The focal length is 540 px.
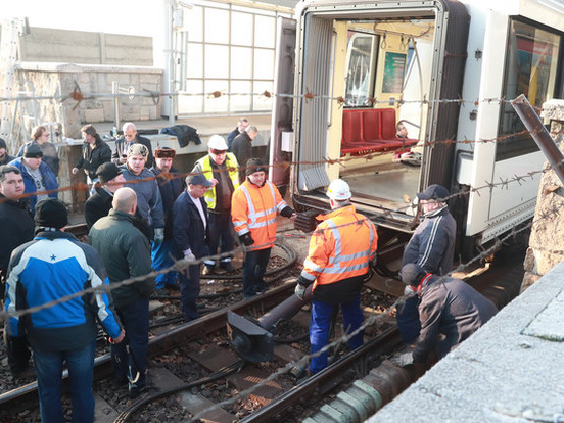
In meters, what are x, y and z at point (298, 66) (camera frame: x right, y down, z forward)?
(0.20, -1.69, 6.33)

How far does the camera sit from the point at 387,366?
4.35 m

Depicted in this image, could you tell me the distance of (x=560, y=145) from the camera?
372 centimetres

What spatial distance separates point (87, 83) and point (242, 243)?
6461mm

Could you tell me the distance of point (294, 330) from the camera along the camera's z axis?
5560 millimetres

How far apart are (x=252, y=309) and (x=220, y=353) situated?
35.7 inches

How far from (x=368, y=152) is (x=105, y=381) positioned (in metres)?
6.06

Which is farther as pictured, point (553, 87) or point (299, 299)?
point (553, 87)

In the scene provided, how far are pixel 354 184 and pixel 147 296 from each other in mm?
4441

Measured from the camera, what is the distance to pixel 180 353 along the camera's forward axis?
5071 mm

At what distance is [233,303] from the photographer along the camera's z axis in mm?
5940

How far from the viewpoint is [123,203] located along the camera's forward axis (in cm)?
413

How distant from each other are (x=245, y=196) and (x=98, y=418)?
2.60 m

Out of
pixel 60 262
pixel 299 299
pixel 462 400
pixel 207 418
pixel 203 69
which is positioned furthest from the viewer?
pixel 203 69

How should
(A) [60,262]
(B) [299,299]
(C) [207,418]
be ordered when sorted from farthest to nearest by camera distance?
(B) [299,299] → (C) [207,418] → (A) [60,262]

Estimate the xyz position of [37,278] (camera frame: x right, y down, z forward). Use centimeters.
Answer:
(-150, 41, 342)

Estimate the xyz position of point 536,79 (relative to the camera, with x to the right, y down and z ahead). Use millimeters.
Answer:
(3070, -1594, 6360)

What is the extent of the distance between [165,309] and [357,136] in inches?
202

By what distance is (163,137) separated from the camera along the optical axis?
10.7 m

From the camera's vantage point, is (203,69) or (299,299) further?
(203,69)

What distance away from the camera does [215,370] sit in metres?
4.77

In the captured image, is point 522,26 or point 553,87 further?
point 553,87

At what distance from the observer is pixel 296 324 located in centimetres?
568
